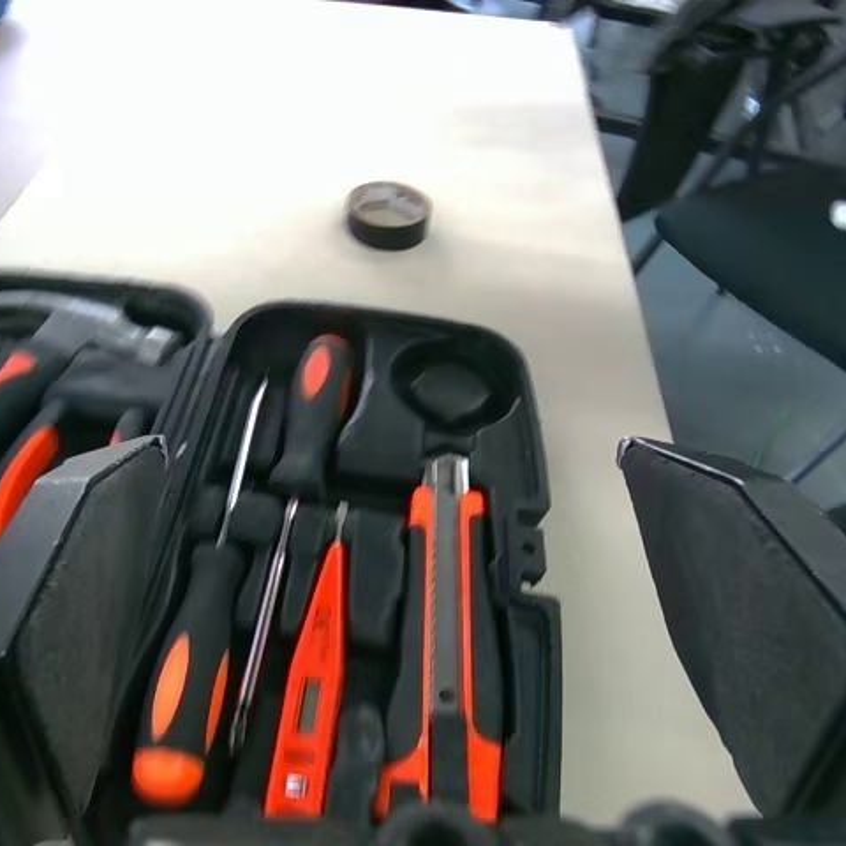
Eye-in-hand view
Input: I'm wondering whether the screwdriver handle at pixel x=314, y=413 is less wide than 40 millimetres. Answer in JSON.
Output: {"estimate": true}
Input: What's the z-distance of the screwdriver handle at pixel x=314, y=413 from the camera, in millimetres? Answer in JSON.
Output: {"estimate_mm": 296}
